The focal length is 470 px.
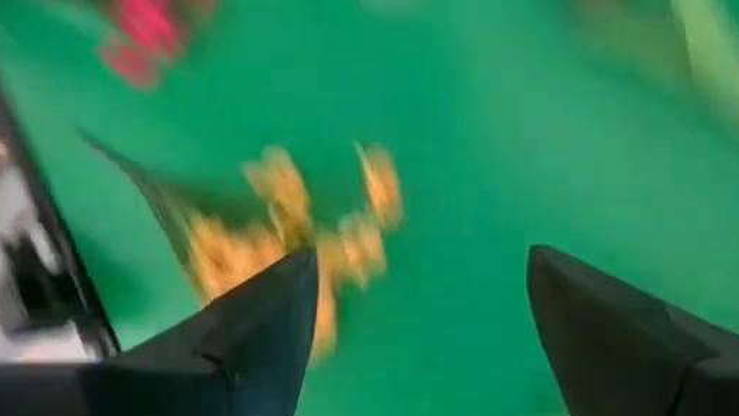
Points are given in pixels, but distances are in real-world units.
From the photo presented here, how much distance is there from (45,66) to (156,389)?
1.616 ft

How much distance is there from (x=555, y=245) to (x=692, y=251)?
0.207 ft

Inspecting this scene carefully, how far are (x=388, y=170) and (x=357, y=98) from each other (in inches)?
2.01

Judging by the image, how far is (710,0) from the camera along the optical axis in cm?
21.9

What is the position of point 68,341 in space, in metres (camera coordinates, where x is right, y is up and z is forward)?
(-0.226, -0.100, 0.359)

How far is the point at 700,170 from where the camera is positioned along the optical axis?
0.721ft

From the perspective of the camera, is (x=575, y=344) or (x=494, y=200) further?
(x=494, y=200)

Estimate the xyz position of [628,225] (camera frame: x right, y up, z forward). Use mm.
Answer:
(132, -9, 232)

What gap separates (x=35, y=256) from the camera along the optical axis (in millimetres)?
344

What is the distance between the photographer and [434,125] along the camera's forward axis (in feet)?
0.898

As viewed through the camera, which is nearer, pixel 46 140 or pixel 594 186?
pixel 594 186

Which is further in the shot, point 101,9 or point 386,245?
point 101,9

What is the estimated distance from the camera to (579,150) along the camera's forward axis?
0.242 meters

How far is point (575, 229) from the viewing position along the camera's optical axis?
0.793ft

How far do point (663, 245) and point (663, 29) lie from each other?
0.110 metres

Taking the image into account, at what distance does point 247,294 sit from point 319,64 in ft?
0.832

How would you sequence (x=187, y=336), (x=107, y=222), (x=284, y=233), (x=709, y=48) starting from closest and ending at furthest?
(x=187, y=336), (x=709, y=48), (x=284, y=233), (x=107, y=222)

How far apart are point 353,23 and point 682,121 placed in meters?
0.197

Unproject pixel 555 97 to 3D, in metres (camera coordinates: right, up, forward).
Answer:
(0.101, 0.060, 0.247)

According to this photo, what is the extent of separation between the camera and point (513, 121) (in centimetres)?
25.6

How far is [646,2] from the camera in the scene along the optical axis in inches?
9.07

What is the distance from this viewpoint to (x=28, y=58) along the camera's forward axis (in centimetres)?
43.2

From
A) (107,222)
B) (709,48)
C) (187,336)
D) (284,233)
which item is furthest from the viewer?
(107,222)
